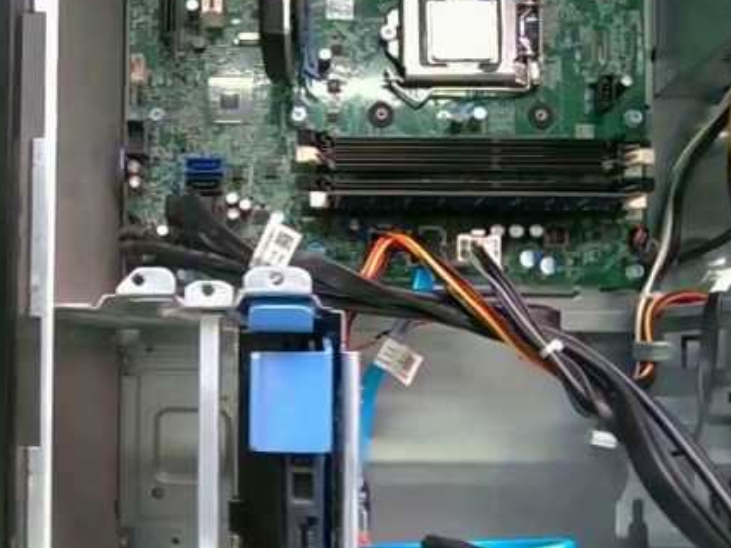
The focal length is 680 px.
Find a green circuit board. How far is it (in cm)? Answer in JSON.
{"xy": [200, 97], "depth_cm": 31.9}
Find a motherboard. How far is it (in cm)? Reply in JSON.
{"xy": [347, 80], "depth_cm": 31.9}
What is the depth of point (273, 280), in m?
0.178
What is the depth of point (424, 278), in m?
0.278
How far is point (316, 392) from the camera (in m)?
0.177
